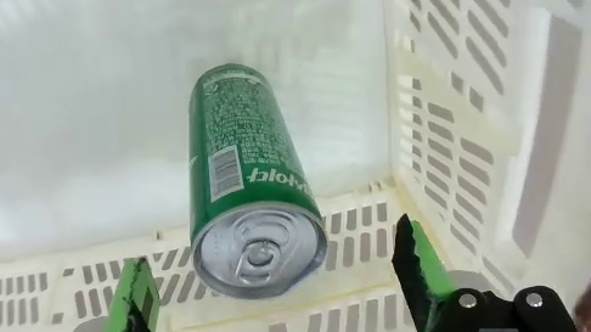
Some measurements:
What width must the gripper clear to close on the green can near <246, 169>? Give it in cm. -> About 4.9 cm
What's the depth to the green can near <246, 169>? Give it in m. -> About 0.168 m
